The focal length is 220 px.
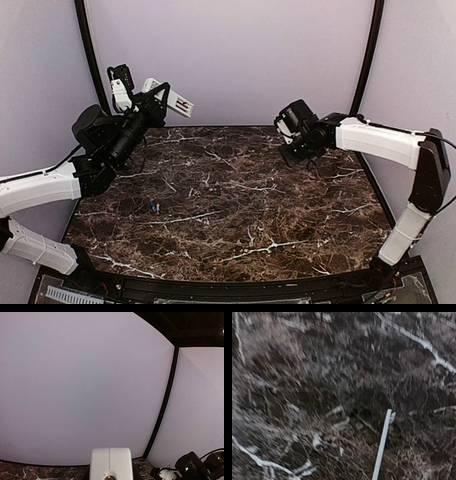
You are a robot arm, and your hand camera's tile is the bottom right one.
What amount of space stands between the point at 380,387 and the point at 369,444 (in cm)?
7.3

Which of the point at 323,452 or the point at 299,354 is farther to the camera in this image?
the point at 299,354

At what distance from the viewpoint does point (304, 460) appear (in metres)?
0.24

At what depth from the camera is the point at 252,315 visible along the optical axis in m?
0.28

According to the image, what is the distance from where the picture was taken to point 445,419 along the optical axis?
0.928ft

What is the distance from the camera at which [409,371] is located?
0.957 feet

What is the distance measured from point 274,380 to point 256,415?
4.7cm

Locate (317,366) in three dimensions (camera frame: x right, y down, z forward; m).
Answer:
(-0.032, -0.036, 0.272)

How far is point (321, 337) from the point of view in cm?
28.3

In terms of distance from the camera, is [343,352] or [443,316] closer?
[343,352]

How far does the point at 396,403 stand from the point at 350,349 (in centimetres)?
9.3

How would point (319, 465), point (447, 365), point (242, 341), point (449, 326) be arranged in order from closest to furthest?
point (319, 465), point (242, 341), point (447, 365), point (449, 326)

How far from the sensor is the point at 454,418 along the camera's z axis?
0.29 meters

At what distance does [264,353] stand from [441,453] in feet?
0.87

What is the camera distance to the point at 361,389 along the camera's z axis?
27.4 cm

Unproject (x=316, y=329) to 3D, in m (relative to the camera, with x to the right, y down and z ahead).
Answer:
(-0.037, -0.088, 0.285)

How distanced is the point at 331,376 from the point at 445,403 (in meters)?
0.16

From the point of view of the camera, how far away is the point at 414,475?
0.840 feet

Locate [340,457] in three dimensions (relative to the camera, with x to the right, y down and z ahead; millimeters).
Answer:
(-5, 71, 248)

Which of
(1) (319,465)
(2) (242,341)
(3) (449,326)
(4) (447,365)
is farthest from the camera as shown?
(3) (449,326)

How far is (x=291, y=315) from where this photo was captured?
284 millimetres

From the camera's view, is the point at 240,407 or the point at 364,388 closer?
the point at 240,407

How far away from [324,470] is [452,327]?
30.0 cm
